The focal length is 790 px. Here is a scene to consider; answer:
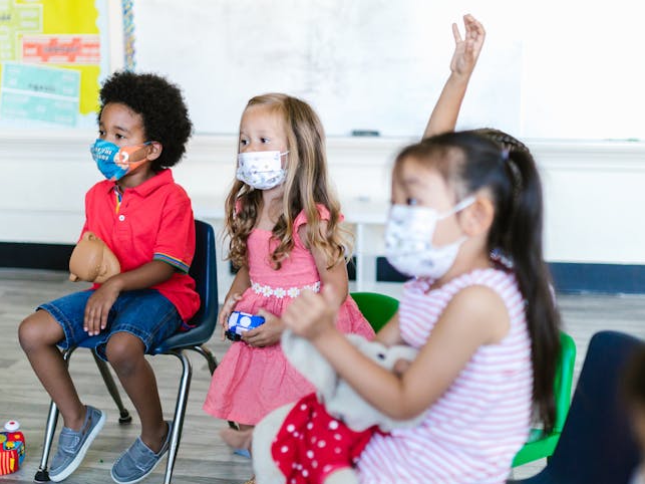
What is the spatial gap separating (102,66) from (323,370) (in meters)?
3.66

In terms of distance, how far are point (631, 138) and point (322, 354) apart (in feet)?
11.4

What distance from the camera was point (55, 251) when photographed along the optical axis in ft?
15.4

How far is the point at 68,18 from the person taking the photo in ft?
14.3

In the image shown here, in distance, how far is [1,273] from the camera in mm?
4668

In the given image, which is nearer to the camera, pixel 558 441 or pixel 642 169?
pixel 558 441

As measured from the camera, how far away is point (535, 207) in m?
1.17

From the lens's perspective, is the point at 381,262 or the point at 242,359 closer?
the point at 242,359

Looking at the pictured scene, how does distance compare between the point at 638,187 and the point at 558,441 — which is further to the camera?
the point at 638,187

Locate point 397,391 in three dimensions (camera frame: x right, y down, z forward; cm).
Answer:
(10, 20, 107)

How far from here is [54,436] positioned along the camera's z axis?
249 centimetres

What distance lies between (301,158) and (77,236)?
2980 millimetres

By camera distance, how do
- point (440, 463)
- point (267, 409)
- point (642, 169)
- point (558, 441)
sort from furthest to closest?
point (642, 169), point (267, 409), point (558, 441), point (440, 463)

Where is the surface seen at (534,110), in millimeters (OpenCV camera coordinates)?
(1090, -675, 4107)

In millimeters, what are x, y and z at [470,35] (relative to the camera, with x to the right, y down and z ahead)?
(314, -437, 1687)

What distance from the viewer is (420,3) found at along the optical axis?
4052 mm

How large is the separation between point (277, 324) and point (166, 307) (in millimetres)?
387

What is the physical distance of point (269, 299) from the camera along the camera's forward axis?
2.01 meters

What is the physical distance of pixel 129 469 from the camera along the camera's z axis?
2134 millimetres

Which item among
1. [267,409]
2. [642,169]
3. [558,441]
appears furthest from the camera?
[642,169]

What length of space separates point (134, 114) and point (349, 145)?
2004mm

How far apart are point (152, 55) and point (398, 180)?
3420mm

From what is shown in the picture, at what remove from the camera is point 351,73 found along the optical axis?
4172 mm
